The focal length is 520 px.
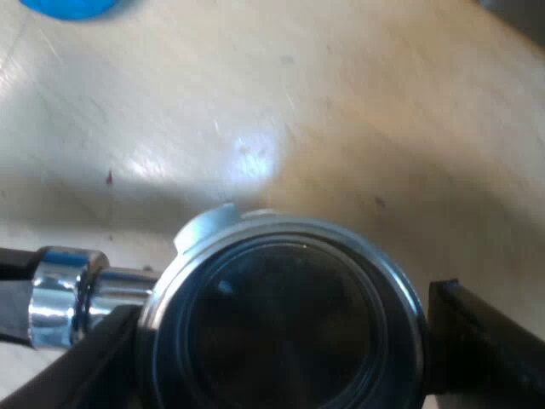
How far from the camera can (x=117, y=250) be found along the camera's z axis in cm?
20.5

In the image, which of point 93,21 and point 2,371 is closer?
point 93,21

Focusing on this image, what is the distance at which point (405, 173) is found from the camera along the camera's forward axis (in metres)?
0.192

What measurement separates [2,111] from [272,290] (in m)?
0.140

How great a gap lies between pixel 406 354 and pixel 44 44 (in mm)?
167

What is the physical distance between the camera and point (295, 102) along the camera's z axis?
0.190 meters

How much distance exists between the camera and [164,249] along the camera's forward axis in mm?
204

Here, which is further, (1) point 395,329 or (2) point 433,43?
(2) point 433,43

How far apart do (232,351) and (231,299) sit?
0.012 metres

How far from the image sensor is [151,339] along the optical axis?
10.2cm

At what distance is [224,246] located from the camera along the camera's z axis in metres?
0.104

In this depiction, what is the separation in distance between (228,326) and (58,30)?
136 millimetres

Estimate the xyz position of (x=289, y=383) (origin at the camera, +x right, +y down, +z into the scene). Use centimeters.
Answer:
(0.2, 3.9, 12.1)

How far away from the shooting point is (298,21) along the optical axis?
0.185m

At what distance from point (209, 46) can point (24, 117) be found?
0.075 meters

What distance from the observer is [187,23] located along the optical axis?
0.188m

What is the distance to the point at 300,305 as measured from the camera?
0.404 ft

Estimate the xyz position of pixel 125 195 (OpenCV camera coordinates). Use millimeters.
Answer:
(-59, -7, 201)

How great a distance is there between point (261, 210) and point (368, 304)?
0.084 m

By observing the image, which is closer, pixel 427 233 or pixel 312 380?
pixel 312 380

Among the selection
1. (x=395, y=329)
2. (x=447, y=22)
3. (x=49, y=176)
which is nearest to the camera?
(x=395, y=329)

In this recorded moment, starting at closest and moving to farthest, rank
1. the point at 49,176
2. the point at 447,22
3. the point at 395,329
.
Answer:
the point at 395,329 < the point at 447,22 < the point at 49,176

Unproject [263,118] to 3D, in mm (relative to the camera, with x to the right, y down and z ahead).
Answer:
(-6, -35, 192)
